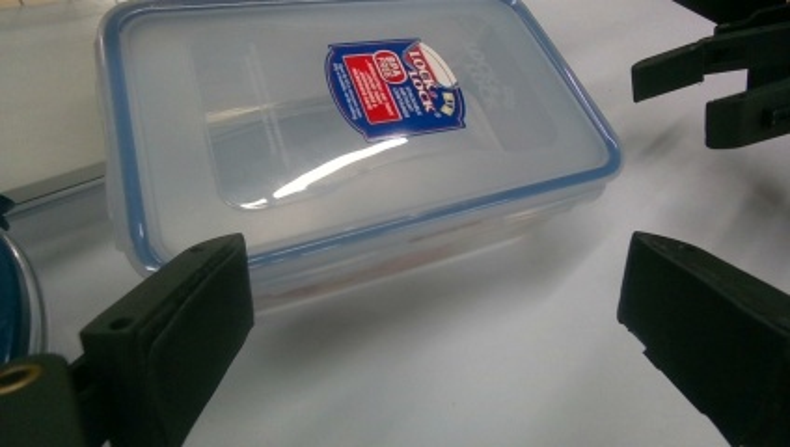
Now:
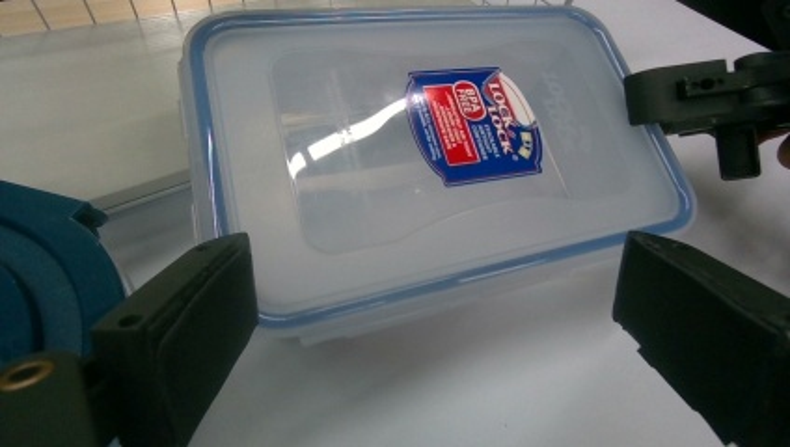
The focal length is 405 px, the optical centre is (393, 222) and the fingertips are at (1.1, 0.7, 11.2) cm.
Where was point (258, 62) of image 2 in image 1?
[177, 44]
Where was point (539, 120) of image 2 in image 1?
[461, 81]
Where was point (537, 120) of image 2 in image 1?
[459, 81]
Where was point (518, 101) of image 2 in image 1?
[440, 66]
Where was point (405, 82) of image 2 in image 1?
[324, 54]
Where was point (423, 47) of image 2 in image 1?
[342, 23]
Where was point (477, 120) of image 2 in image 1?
[399, 83]
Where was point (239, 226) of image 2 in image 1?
[156, 205]
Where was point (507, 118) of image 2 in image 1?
[429, 81]
